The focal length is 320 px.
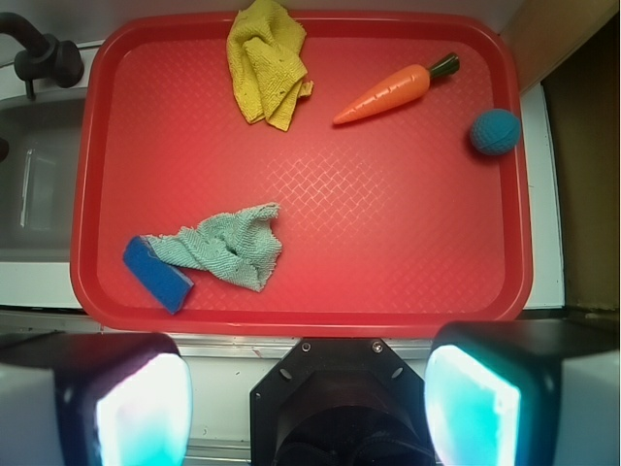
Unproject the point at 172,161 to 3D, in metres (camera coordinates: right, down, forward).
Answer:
(-0.115, -0.071, 0.296)

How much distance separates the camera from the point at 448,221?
0.283 metres

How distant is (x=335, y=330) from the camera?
0.865 ft

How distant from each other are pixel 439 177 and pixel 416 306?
0.386ft

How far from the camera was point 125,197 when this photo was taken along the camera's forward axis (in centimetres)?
29.5

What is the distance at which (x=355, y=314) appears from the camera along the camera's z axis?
0.277 meters

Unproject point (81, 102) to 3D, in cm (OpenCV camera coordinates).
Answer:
(-22.1, -13.9, 31.3)

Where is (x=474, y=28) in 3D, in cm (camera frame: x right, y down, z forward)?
(17.3, -20.0, 28.7)

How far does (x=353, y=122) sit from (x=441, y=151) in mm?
85

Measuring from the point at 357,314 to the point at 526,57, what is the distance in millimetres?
277

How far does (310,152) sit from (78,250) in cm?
22.8

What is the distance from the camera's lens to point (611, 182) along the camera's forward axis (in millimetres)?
223

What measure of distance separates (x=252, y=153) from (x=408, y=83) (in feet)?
0.498

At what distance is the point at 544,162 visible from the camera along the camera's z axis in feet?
0.936

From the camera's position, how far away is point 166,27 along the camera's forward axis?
29.8cm

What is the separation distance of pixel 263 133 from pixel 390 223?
0.467 feet

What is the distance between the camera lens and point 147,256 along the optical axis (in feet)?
0.905

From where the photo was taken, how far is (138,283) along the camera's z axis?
0.288m
